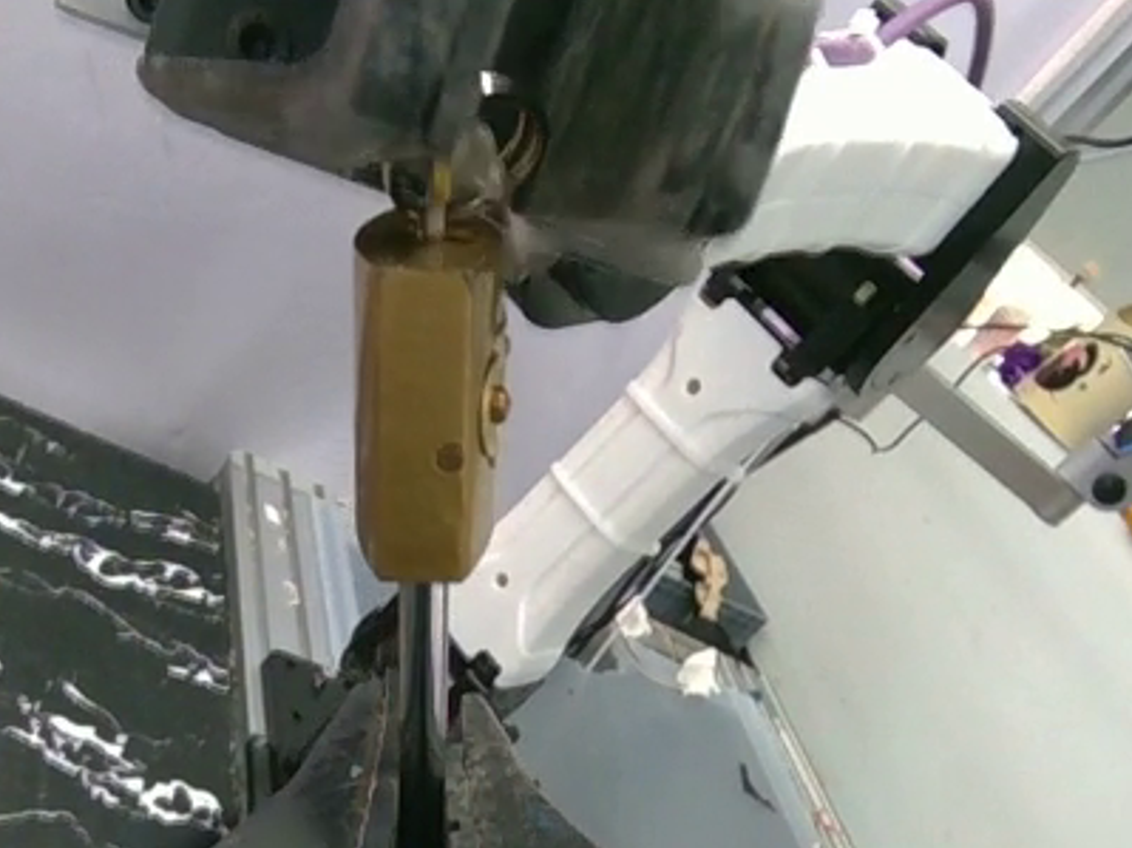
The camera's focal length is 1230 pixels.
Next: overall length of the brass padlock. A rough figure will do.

It's about 3 cm long.

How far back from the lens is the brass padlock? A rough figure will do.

The depth is 11 cm.

